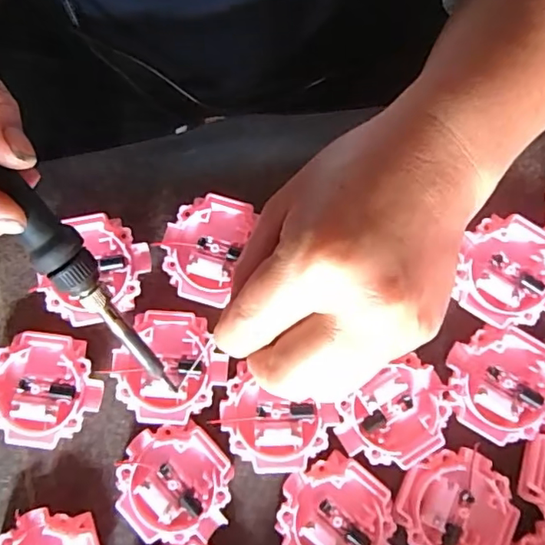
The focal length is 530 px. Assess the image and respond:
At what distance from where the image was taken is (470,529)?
272 mm

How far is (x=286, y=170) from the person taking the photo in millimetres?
284

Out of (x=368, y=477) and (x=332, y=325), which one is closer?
(x=332, y=325)

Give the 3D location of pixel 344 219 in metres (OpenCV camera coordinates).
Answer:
(0.025, -0.020, 0.191)

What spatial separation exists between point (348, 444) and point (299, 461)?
25 mm

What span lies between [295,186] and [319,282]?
4.9cm

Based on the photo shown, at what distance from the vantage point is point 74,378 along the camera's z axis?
254 millimetres

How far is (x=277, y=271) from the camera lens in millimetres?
194

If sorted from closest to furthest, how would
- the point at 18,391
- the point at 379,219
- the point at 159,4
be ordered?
1. the point at 379,219
2. the point at 18,391
3. the point at 159,4

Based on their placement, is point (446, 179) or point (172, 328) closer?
point (446, 179)

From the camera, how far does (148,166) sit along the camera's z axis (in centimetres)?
27.7

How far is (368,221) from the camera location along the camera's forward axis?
7.57 inches

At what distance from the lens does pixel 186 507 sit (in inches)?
10.16

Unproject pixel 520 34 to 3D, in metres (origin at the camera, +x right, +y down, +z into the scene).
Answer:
(0.112, -0.109, 0.242)

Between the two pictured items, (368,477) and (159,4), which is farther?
(159,4)

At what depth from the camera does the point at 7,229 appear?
192mm

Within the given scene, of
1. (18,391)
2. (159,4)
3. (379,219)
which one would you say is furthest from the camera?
(159,4)

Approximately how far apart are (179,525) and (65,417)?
73 millimetres

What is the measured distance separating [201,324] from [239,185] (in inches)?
2.96

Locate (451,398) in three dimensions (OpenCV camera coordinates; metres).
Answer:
(0.084, 0.058, 0.270)

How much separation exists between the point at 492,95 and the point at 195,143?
15.0 cm

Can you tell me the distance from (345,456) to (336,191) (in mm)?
137

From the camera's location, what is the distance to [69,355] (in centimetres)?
25.4
